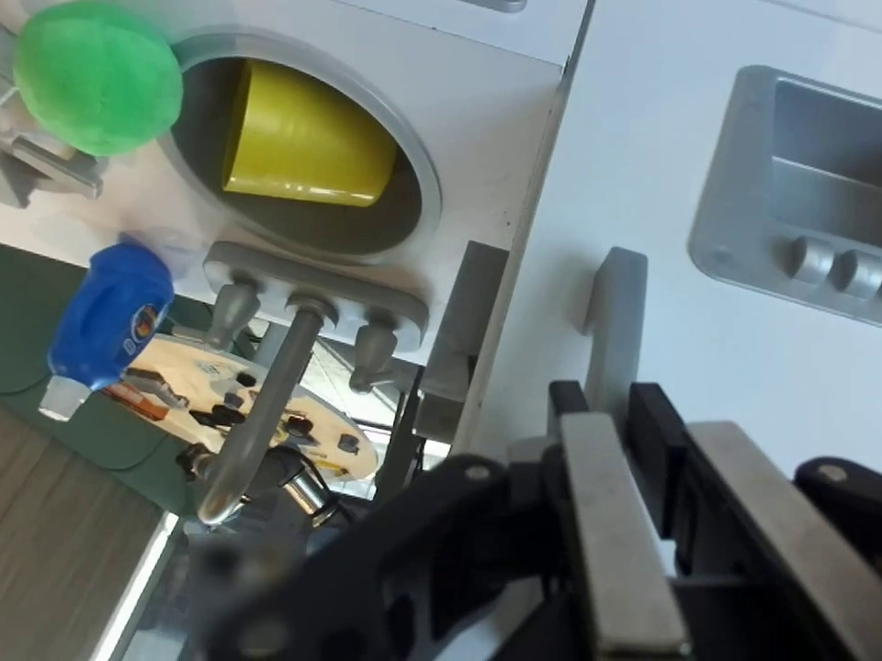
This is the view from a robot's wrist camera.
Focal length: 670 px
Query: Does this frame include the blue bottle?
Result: yes
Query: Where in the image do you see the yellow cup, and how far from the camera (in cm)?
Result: <309, 138>, 34.8cm
